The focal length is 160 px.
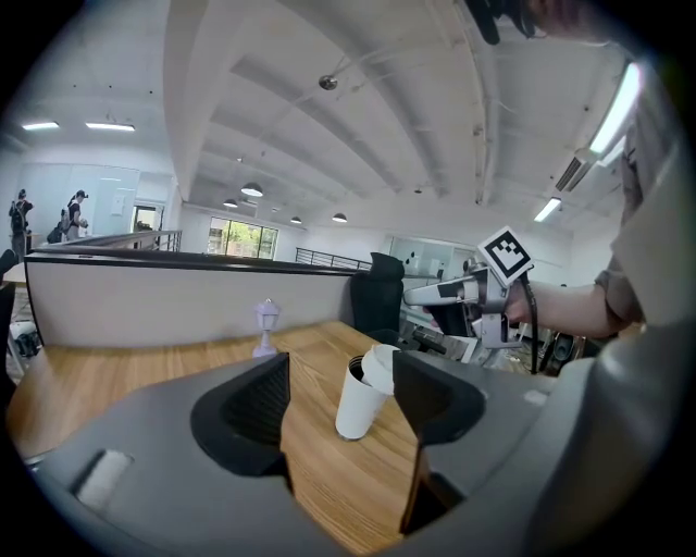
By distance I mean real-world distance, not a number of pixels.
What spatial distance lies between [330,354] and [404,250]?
530.5 centimetres

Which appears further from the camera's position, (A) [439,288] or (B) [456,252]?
(B) [456,252]

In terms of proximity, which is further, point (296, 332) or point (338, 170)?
point (338, 170)

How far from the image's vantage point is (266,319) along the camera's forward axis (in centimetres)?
41.4

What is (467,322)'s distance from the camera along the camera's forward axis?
22.7 cm

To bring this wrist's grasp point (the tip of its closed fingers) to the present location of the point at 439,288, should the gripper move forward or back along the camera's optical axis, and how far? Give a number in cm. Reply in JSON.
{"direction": "forward", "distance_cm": 9.2}

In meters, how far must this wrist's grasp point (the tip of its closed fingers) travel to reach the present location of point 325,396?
0.361

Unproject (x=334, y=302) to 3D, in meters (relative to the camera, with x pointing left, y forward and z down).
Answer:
(0.045, 0.879, 0.153)

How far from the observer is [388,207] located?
17.722 ft

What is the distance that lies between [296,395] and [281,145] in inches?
195.61

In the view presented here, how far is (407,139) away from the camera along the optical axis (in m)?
2.552

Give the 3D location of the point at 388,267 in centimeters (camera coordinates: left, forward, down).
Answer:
(-29.9, 103.9, -5.1)

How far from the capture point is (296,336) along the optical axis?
621 mm

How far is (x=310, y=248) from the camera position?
649.0 centimetres

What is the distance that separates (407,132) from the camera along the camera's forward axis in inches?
90.72

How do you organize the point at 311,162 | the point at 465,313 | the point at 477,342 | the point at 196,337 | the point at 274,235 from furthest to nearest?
the point at 274,235 > the point at 311,162 > the point at 477,342 > the point at 196,337 > the point at 465,313

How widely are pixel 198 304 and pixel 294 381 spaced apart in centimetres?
37.0

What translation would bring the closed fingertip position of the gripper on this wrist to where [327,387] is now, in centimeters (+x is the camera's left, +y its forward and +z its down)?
(4.8, 28.0, 25.2)

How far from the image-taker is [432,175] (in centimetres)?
354.4

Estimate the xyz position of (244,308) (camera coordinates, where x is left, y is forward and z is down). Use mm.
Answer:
(347, 520, 118)

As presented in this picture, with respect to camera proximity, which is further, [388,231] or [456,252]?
[388,231]

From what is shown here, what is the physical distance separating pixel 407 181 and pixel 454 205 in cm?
162.4

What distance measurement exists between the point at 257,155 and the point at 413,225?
519.3 centimetres

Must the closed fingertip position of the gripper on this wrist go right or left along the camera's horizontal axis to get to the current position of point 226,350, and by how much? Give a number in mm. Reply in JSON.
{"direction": "left", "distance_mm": 370}

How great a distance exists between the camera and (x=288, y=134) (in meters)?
3.105

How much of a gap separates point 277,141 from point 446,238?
5.361m

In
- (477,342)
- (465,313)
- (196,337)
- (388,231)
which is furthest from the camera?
(388,231)
